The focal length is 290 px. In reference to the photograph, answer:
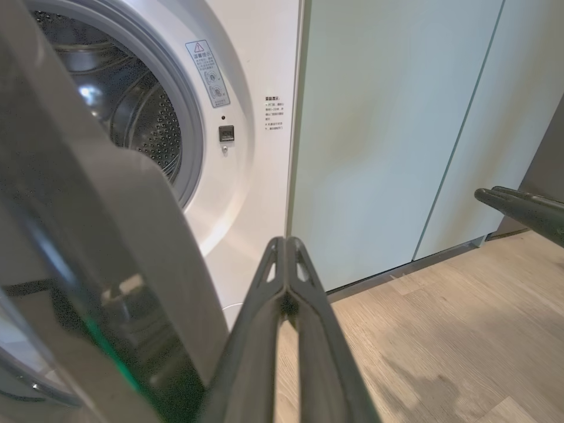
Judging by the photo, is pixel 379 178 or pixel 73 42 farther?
pixel 379 178

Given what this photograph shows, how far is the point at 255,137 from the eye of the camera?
1.317 feet

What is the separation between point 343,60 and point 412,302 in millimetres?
664

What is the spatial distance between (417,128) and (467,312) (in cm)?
54.5

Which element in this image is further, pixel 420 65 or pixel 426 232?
pixel 426 232

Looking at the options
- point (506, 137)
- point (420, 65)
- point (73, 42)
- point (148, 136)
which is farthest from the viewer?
point (506, 137)

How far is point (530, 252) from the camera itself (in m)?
0.996

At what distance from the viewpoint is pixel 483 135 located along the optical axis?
640 millimetres

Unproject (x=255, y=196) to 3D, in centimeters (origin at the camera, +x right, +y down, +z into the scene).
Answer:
(-4.2, -2.3, 45.5)

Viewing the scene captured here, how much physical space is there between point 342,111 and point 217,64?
0.658 ft

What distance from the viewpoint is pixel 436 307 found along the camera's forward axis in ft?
2.555

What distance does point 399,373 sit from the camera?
2.021ft

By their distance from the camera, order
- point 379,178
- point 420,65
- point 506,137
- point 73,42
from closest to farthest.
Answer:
1. point 73,42
2. point 420,65
3. point 379,178
4. point 506,137

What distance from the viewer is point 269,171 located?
0.442 meters

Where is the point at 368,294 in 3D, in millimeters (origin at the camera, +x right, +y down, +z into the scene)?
(242, 234, 815)

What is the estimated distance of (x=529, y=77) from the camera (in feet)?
1.985

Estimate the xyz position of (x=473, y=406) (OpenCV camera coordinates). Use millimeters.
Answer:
(382, 391, 561)

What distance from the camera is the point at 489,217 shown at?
2.886 ft

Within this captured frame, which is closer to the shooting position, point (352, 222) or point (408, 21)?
point (408, 21)

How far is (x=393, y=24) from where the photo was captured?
404mm

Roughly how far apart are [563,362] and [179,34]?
3.325 ft

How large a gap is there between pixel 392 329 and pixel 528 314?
40.8 centimetres

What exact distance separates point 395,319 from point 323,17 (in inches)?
27.29
